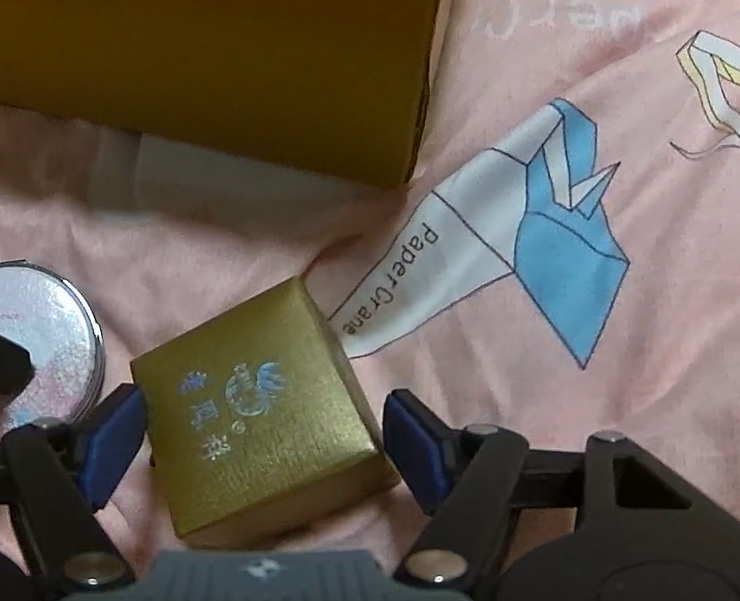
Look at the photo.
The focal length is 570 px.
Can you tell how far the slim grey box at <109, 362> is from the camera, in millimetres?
not in this picture
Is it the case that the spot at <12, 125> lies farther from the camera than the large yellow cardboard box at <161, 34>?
yes
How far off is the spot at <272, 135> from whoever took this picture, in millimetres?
182
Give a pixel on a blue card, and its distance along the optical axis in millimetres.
blue card not visible
